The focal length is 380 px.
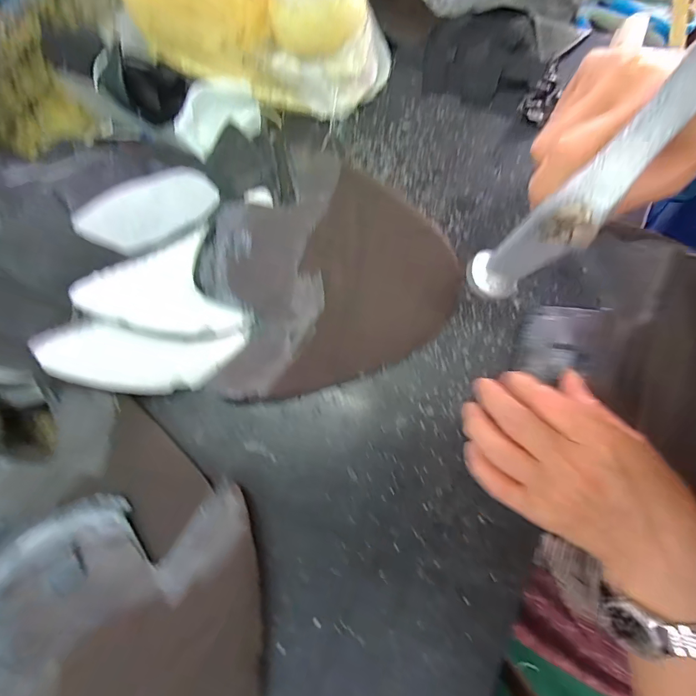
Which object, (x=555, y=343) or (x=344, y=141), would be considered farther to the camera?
(x=344, y=141)

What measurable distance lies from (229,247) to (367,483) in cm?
19.3

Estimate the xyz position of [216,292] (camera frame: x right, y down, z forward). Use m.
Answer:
(-0.093, -0.039, 0.270)

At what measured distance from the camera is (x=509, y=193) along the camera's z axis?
0.302m

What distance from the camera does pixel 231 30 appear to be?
0.289m

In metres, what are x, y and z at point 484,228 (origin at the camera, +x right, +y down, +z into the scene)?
(0.106, -0.093, 0.296)

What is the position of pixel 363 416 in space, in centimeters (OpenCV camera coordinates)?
(1.1, 4.8, 26.3)

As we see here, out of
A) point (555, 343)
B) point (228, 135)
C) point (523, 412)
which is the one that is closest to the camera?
point (523, 412)

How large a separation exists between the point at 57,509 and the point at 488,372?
29.2 cm

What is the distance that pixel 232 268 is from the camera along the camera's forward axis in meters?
0.278

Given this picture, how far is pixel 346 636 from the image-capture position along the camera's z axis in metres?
0.227

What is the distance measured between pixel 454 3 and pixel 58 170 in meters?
0.354

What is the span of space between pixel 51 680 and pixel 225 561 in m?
0.114

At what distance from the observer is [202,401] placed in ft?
0.879

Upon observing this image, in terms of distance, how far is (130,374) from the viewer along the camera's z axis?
255mm

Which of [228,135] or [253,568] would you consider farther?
[228,135]

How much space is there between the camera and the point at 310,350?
271 millimetres

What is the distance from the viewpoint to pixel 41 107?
0.365 metres

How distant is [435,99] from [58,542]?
43.2 centimetres

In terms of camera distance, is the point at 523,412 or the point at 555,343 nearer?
the point at 523,412

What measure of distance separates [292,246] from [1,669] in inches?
12.36

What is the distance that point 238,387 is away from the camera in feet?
0.840

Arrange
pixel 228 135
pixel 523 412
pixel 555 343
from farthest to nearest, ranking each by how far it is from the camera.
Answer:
pixel 228 135, pixel 555 343, pixel 523 412
